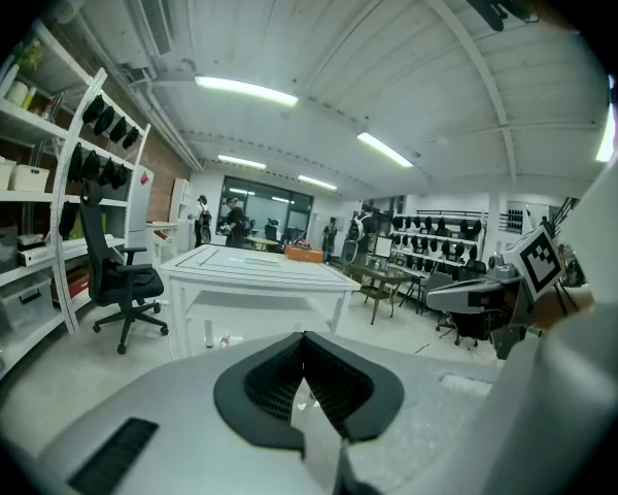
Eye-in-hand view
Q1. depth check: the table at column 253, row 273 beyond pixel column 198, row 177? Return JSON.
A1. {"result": false}

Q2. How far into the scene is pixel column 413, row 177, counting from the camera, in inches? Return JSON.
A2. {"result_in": 134.6}

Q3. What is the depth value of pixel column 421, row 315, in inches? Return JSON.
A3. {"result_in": 90.5}

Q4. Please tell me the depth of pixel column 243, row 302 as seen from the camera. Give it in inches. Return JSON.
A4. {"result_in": 28.8}

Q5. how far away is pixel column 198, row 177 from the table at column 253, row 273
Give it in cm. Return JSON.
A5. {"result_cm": 567.0}

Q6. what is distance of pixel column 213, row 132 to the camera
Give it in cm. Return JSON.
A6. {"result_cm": 281.8}

